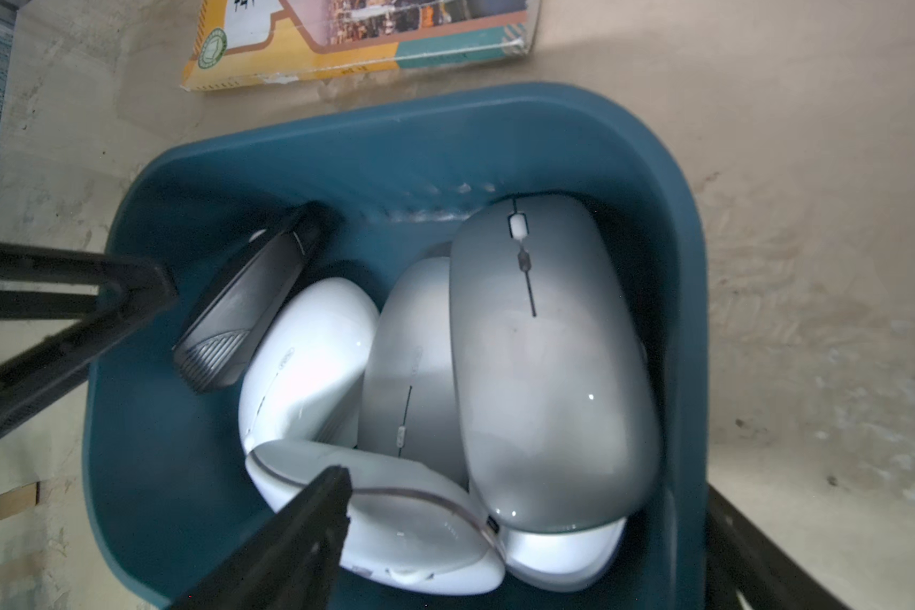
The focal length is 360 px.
Teleop check — nudging the hand 7 inches forward, would it still be short of the teal storage box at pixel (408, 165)? Return JSON.
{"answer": false}
Based on this wrist cam shot, is the larger silver mouse at pixel (554, 392) left of where the TCP is now? Return JSON.
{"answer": false}
How far should you strafe to line up with the white mouse at pixel (308, 363)? (in inches) Roughly is fine. Return JSON. Count right as positive.
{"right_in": -4}
